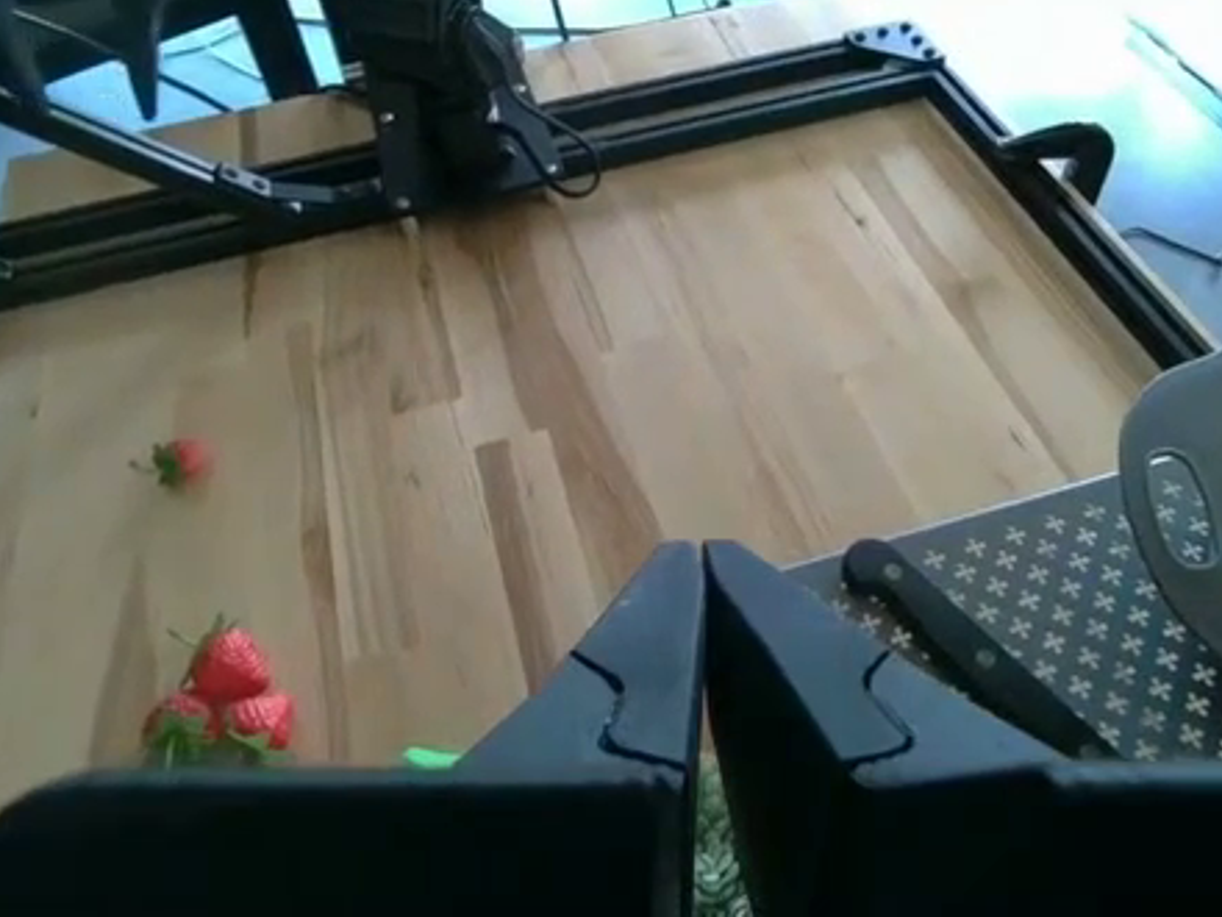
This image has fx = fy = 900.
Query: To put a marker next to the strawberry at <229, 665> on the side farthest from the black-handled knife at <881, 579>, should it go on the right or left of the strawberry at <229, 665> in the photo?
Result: Left.
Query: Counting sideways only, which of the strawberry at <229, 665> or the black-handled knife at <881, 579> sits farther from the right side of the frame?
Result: The strawberry.
